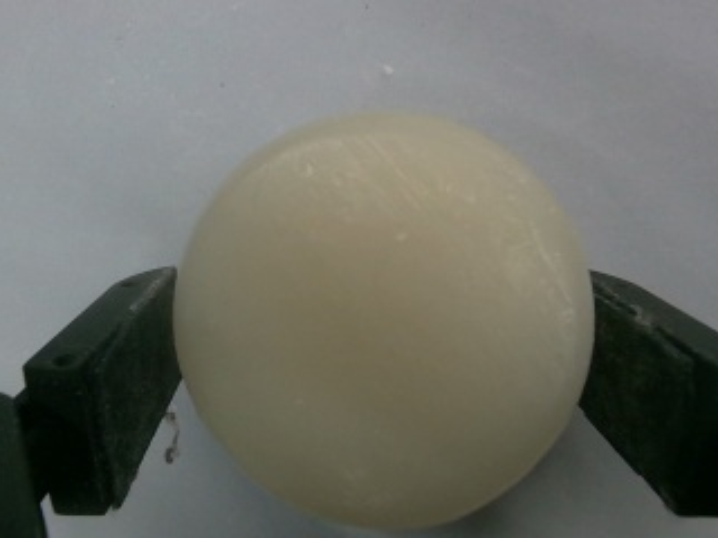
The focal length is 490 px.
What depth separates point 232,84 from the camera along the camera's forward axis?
0.11 m

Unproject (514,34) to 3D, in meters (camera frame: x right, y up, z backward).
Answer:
(0.032, 0.049, -0.103)

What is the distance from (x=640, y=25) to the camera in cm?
10.1

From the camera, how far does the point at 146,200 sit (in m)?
0.11

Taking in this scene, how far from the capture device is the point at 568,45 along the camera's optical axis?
0.335 ft

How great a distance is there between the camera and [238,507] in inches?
4.18

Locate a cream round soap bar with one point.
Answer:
(382,319)

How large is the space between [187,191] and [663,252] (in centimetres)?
10.0

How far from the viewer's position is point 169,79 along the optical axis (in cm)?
10.8

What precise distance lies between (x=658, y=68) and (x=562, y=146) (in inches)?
0.95

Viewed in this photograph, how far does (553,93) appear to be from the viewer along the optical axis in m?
0.10

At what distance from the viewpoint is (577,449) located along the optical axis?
10.1 centimetres

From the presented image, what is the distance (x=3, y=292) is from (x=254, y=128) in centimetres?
7.2

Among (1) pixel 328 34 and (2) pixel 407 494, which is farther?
(1) pixel 328 34

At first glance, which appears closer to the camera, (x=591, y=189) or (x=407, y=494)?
(x=407, y=494)

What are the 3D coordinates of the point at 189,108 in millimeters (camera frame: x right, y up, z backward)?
(-38, 36, -107)
